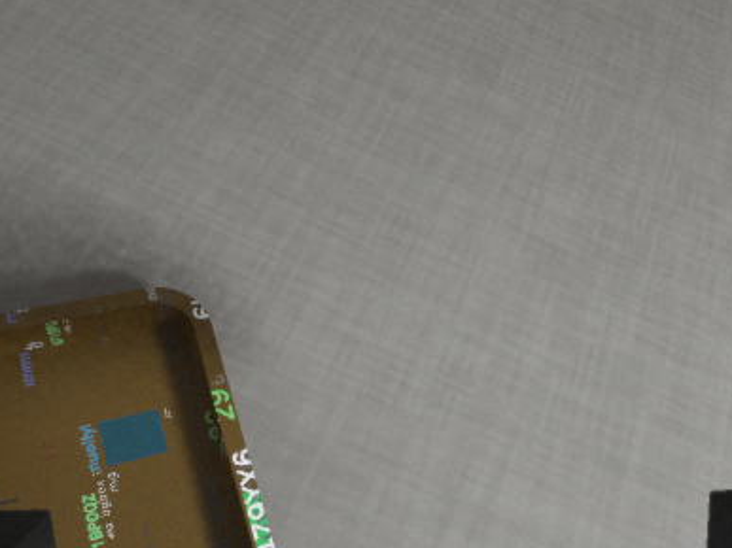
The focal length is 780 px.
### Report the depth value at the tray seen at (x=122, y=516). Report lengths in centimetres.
Somewhere near 19.4 cm.

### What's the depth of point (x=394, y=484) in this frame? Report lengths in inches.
Around 8.4 in.

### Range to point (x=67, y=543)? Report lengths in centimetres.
About 18.8 cm from the camera.

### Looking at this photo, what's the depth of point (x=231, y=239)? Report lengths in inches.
Roughly 9.6 in.

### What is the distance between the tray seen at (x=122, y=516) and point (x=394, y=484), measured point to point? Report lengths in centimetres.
I get 7.1 cm.

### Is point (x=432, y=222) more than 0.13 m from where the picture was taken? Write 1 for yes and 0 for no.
1

